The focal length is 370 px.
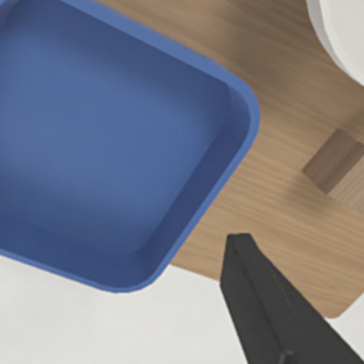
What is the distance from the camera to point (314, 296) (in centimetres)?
33.5

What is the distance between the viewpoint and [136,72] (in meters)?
0.216

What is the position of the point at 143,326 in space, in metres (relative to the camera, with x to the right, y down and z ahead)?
(-0.036, 0.127, 0.327)

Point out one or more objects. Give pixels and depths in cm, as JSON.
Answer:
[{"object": "tray", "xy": [85, 139], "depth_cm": 22.9}, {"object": "cube", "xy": [355, 172], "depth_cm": 23.8}]

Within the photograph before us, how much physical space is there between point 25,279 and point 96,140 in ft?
0.455

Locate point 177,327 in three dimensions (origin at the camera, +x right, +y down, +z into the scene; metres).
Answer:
(-0.006, 0.129, 0.334)

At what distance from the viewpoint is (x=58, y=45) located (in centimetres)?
19.9

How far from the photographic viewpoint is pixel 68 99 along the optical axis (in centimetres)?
21.5

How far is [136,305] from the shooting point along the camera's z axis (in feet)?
1.029

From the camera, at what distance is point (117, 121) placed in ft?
0.746

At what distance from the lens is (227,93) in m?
0.233

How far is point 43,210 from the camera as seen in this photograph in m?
0.248
